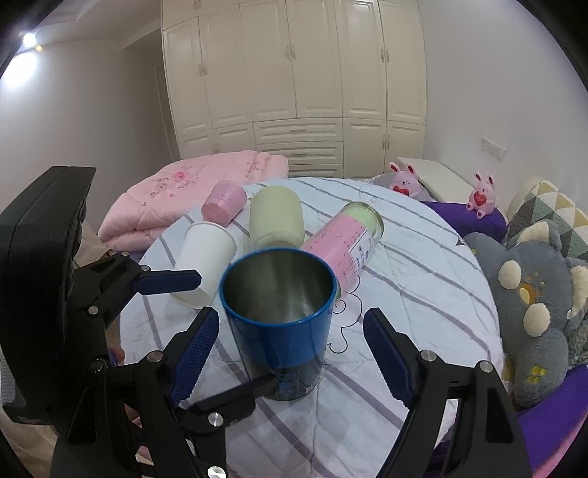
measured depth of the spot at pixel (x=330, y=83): 1485 millimeters
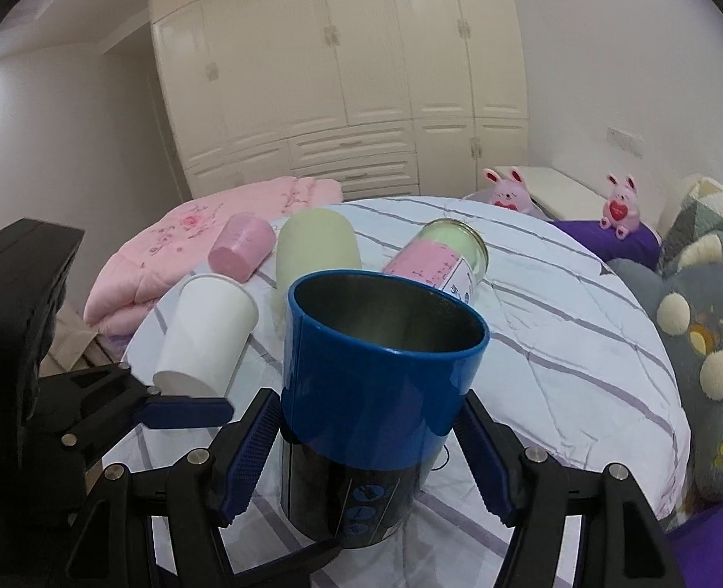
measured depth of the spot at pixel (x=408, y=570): 99 millimeters
